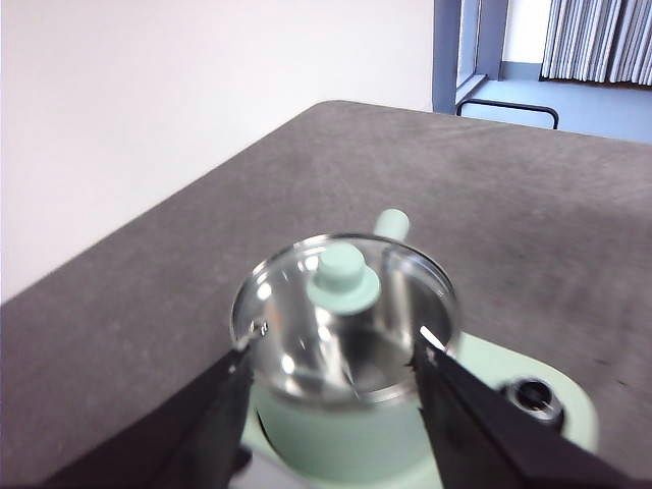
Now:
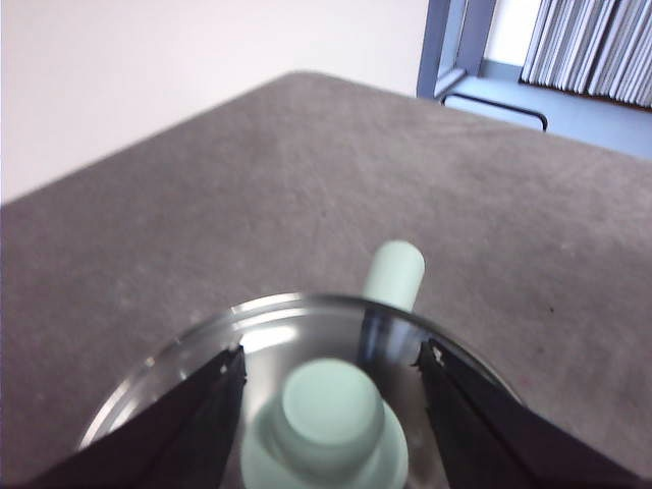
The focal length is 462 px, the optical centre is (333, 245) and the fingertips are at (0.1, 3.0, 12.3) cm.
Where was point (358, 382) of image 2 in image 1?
[354, 251]
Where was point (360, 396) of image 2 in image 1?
[355, 256]
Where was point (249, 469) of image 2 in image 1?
[311, 294]
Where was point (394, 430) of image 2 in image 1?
[373, 275]
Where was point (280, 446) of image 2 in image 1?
[323, 279]
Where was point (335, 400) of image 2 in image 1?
[344, 257]
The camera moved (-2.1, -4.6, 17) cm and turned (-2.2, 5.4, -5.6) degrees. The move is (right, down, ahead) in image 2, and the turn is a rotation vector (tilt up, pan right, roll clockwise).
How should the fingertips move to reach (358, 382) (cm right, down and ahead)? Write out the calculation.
Same point in image 1: (354, 251)
Lens distortion: small
With the camera's turn undone = (354, 251) rotated by (2.2, -5.4, 5.6) degrees = (311, 233)
Disparity in y = 233 - 382 = -149 px
Pixels from centre = 233 - 245 = -12 px
Depth = (focal length · move down - pixels from centre · move ahead) / disparity = (462 · (-4.6) - (-12) · 17) / (-149) = (-2125.2 - (-204)) / (-149) = -1921.2 / (-149) = 12.9 cm
Right of the camera = (x - centre x) · depth / focal length = (358 - 333) · 12.9 / 462 = 0.7 cm
Down from the camera = (y - centre y) · depth / focal length = (382 - 245) · 12.9 / 462 = 3.8 cm
Offset = (right, down, depth) - fingertips = (0.7, 3.8, 12.9) - (0.1, 3.0, 12.3) = (0.6, 0.8, 0.6) cm
Between the fingers? maybe
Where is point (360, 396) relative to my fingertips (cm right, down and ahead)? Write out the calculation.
Same point in image 1: (355, 256)
Lens distortion: small
With the camera's turn undone = (355, 256) rotated by (2.2, -5.4, 5.6) degrees = (311, 238)
Disparity in y = 238 - 396 = -158 px
Pixels from centre = 238 - 245 = -7 px
Depth = (focal length · move down - pixels from centre · move ahead) / disparity = (462 · (-4.6) - (-7) · 17) / (-158) = (-2125.2 - (-119)) / (-158) = -2006.2 / (-158) = 12.7 cm
Right of the camera = (x - centre x) · depth / focal length = (360 - 333) · 12.7 / 462 = 0.7 cm
Down from the camera = (y - centre y) · depth / focal length = (396 - 245) · 12.7 / 462 = 4.2 cm
Offset = (right, down, depth) - fingertips = (0.7, 4.2, 12.7) - (0.1, 3.0, 12.3) = (0.6, 1.2, 0.4) cm
Between the fingers? maybe
